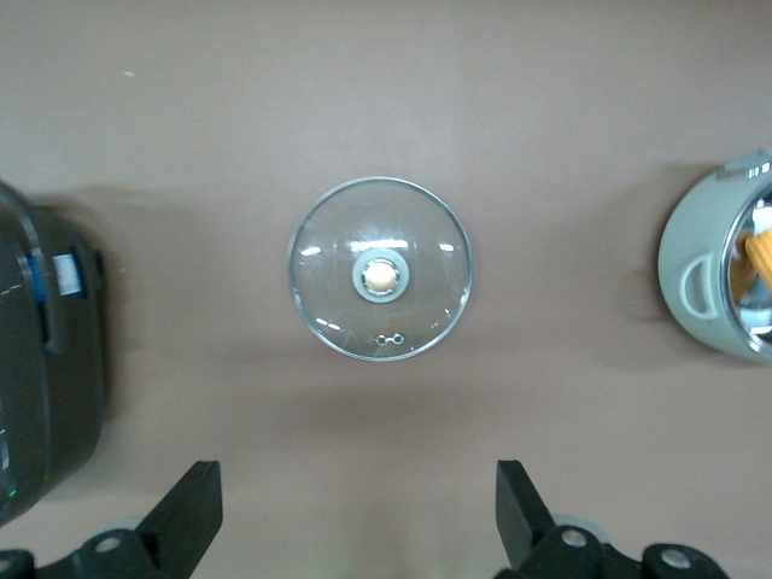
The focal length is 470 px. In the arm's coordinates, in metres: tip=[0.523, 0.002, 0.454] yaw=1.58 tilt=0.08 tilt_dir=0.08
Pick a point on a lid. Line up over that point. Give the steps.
Lid: pixel (379, 252)
Going straight down, the gripper lands at: (379, 290)
Gap right in the picture ≈ 0.000 m
Gap up in the picture ≈ 0.044 m
Picture right, in the arm's axes = (cos(yaw), sin(yaw)) = (cos(1.58), sin(1.58)) = (-0.009, 1.000)
Picture up, in the arm's axes = (-sin(yaw), cos(yaw)) = (-1.000, -0.009)
Move = gap right × picture right + gap up × picture up = 0.000 × (-0.009, 1.000) + 0.044 × (-1.000, -0.009) = (-0.044, 0.000) m
Target = tip + move = (0.523, 0.002) + (-0.044, 0.000) = (0.479, 0.002) m
Distance to move = √((-0.044)² + 0.000²) = 0.044 m
Already lined up (within 0.02 m)? 0.044 ≥ 0.02, so no
